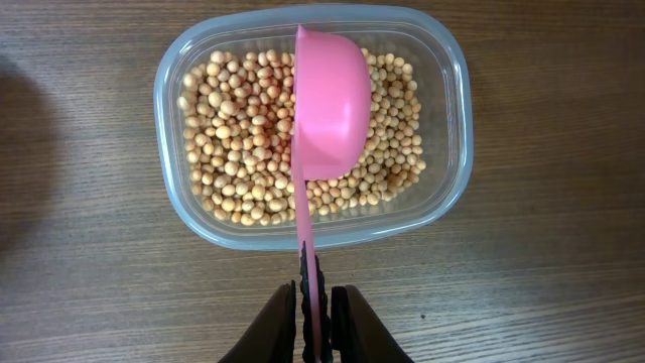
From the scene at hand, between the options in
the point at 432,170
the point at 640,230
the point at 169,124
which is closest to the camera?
the point at 169,124

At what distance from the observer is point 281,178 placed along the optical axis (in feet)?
0.590

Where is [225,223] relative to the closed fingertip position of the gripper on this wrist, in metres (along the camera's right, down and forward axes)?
(-0.048, -0.013, 0.073)

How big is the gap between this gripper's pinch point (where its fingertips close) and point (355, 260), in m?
0.158

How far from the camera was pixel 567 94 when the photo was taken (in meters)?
0.258

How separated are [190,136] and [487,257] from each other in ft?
0.779

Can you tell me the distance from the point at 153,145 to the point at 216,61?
92mm

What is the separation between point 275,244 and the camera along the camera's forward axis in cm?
16.5

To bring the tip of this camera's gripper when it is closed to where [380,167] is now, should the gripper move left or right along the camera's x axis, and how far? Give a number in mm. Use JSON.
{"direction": "right", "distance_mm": 39}

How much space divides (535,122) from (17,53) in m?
0.371

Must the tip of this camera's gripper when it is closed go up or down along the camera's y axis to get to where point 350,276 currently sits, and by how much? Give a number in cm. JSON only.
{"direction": "down", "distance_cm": 3.8}

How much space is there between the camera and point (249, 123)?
17.8 centimetres

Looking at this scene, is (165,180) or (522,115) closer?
(165,180)

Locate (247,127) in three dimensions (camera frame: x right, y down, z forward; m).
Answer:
(-0.039, -0.029, 0.178)

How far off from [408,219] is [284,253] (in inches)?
4.10

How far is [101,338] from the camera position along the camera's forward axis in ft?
0.754

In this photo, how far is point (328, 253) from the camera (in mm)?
245

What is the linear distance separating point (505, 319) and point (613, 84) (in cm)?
21.1

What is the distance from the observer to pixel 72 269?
8.80 inches

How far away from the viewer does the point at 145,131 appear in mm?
222

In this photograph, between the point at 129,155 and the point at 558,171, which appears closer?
the point at 129,155

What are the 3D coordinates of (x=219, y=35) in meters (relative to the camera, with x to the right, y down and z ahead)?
(-0.048, -0.070, 0.157)

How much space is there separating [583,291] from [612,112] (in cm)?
15.1

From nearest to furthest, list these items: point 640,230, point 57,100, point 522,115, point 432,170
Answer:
point 432,170, point 57,100, point 522,115, point 640,230

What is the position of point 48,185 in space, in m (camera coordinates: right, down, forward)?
(-0.182, 0.003, 0.217)

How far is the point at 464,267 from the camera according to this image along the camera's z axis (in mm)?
259

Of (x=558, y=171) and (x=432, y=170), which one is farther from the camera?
(x=558, y=171)
